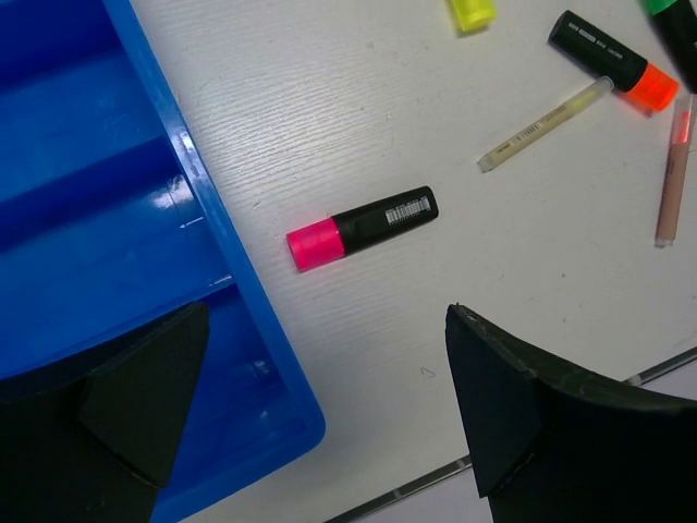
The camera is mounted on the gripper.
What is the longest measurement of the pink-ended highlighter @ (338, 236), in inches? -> 4.1 inches
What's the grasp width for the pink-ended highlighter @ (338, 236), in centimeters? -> 2.7 centimeters
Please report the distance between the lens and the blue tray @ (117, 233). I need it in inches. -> 10.4 inches
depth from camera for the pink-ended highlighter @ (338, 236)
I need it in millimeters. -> 279 millimeters
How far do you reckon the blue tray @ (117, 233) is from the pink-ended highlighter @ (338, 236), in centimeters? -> 13.8 centimeters
